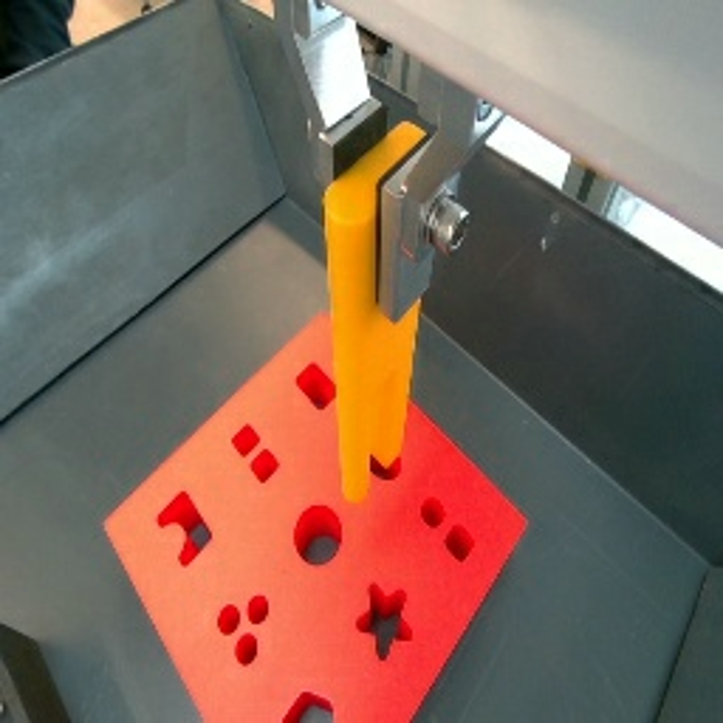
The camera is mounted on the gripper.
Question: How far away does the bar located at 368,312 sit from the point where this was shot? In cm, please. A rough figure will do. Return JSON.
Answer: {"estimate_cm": 15}

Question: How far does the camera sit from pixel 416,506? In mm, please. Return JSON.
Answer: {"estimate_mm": 339}

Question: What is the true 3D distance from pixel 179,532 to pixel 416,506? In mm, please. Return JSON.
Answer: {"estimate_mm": 180}

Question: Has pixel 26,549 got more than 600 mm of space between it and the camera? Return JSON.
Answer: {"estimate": false}

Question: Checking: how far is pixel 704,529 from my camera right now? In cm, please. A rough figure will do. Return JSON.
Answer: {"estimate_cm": 36}

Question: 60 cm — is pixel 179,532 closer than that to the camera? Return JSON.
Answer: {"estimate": true}

